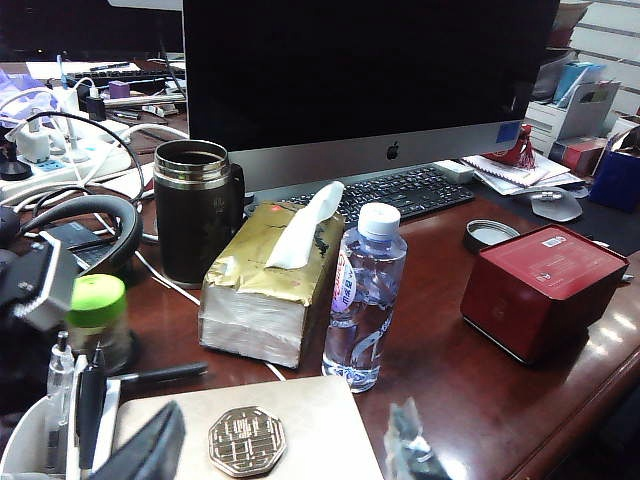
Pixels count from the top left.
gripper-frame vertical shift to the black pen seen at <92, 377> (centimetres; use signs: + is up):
-13.0
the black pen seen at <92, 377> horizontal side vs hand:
left
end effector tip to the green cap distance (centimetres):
34.4
